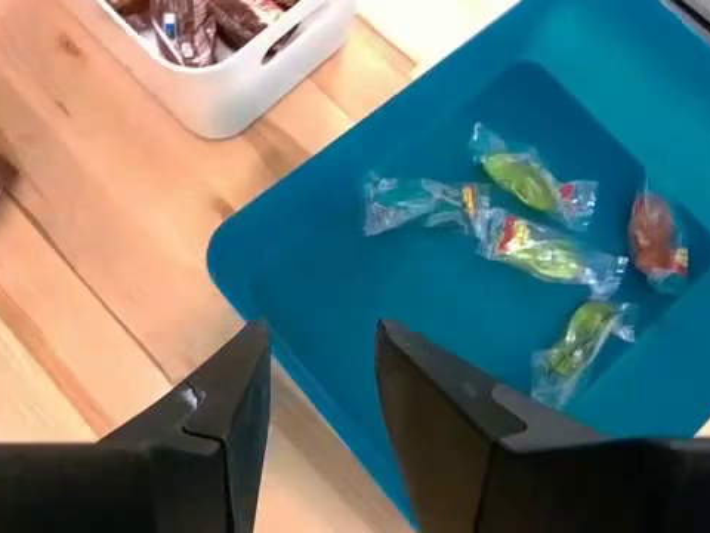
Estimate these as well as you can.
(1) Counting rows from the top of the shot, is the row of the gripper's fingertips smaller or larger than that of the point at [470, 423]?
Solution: The row number is smaller for the gripper's fingertips.
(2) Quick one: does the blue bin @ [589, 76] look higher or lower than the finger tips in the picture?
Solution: The blue bin @ [589, 76] is higher in the picture.
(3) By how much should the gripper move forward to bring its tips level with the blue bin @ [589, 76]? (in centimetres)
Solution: The remaining forward travel before the fingers are even with the blue bin @ [589, 76] is 20.2 centimetres.
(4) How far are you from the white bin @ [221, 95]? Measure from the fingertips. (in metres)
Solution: Right now, the white bin @ [221, 95] is 0.156 metres from the gripper tips.
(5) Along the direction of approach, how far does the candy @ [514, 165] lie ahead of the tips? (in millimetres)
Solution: The approach depth from the fingertips to the candy @ [514, 165] is about 172 millimetres.
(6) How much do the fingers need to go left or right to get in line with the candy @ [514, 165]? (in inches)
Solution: To be in line with the candy @ [514, 165], the fingertips should slide 4.5 inches right.
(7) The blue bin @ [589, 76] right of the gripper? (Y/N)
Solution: Y.
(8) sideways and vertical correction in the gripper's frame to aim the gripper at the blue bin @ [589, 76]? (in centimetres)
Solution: Aligning the claw with the blue bin @ [589, 76] in gripper coordinates takes 16.3 centimetres right and 6.0 centimetres up.
